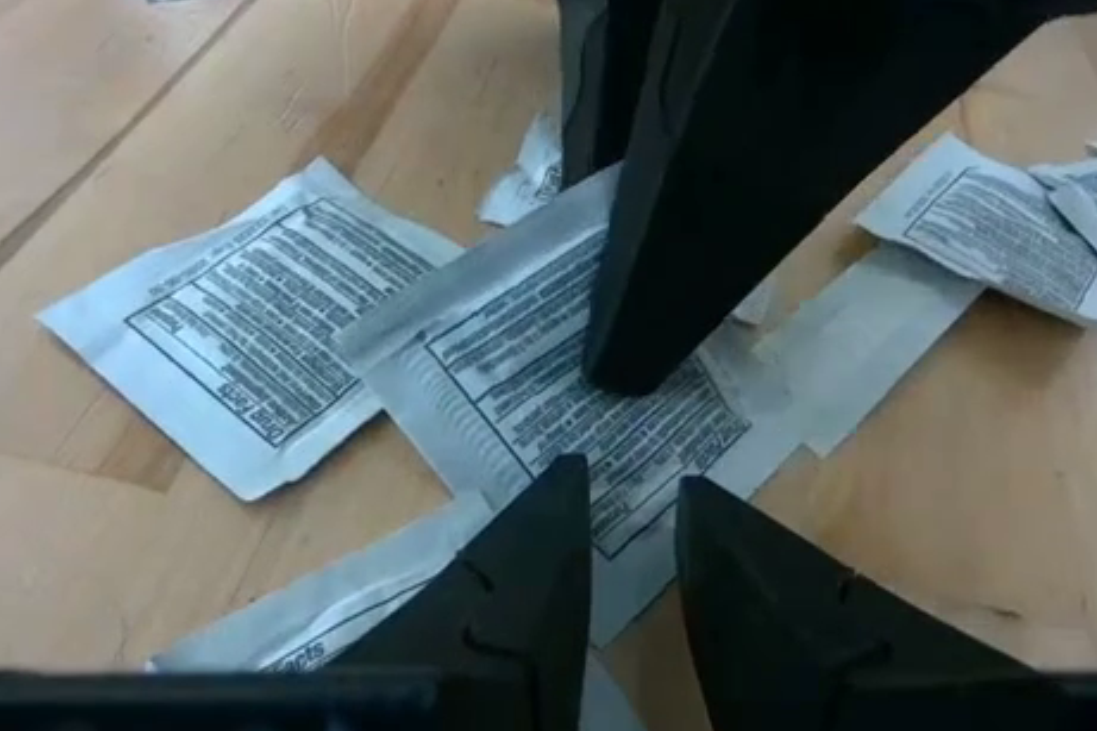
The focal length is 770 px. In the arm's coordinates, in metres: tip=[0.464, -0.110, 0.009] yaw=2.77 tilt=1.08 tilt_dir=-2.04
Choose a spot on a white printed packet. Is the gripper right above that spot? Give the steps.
White printed packet: at (550, 379)
Going straight down, the gripper lands at: (630, 507)
Offset right in the image ≈ -0.012 m
Offset up in the image ≈ 0.020 m
Image right, in the arm's axes = (cos(yaw), sin(yaw)) = (cos(2.77), sin(2.77)) = (-0.932, 0.363)
Image up, in the arm's axes = (-sin(yaw), cos(yaw)) = (-0.363, -0.932)
Move = offset right × image right + offset up × image up = -0.012 × (-0.932, 0.363) + 0.020 × (-0.363, -0.932) = (0.004, -0.023) m
Goal = tip + move = (0.464, -0.110) + (0.004, -0.023) = (0.468, -0.133) m
Distance to move = √(0.004² + (-0.023)²) = 0.023 m
Lined up (within 0.02 m)? 0.023 ≥ 0.02, so no
